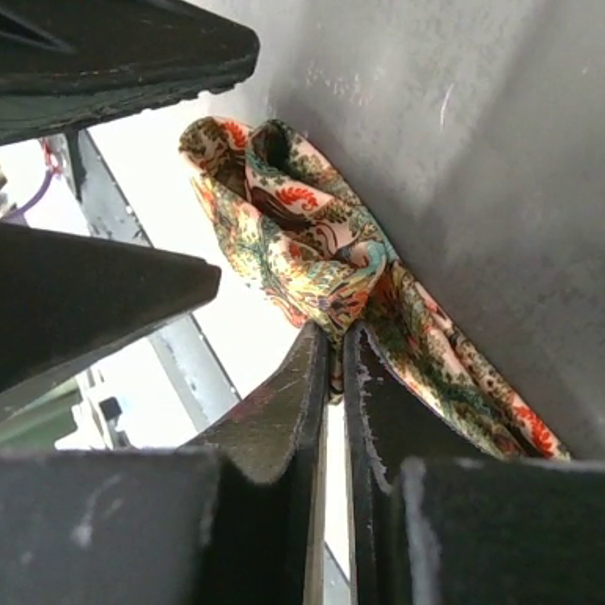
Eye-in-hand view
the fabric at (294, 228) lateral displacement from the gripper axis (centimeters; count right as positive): -1
